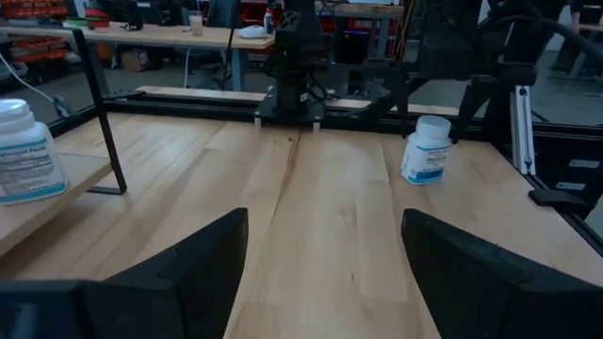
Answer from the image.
Can you tell how much farther the camera is from point x=390, y=87 than from point x=80, y=223, in inches? -> about 2.2 inches
distance from camera to point x=556, y=214, in inches? -> about 14.3 inches
Is point x=556, y=104 in front of point x=291, y=166, as seen from the camera? -> no
How far into the scene is point x=25, y=76, counting from the camera, in inches? -> about 120.1 inches
